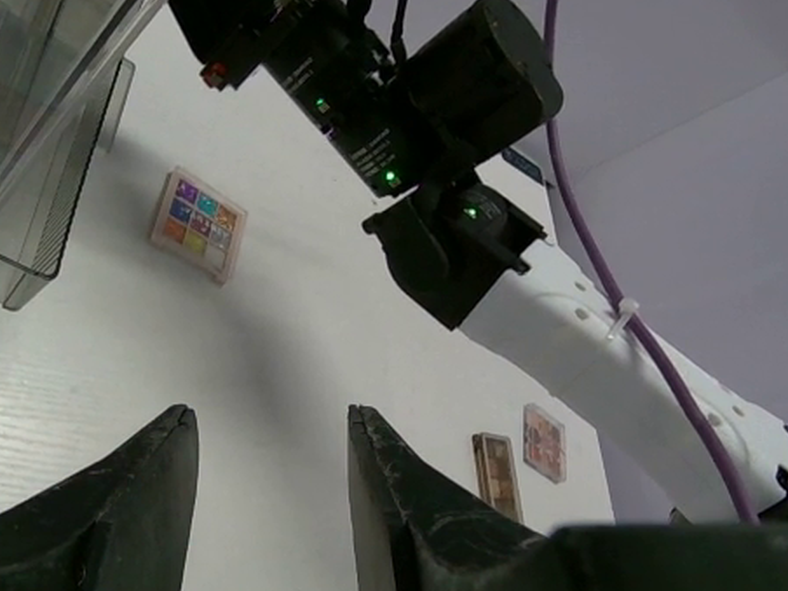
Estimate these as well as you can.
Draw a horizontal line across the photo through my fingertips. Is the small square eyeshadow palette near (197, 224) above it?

Yes.

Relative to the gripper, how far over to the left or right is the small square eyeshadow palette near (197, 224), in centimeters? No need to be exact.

The left/right displacement of the small square eyeshadow palette near (197, 224) relative to the tool tip is 7 cm left.

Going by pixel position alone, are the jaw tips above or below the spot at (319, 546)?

In the 2D image, the jaw tips are above the spot at (319, 546).

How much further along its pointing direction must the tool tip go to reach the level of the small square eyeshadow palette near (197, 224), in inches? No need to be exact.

Moving straight along its axis, the tool tip reaches the level of the small square eyeshadow palette near (197, 224) after 13 in.

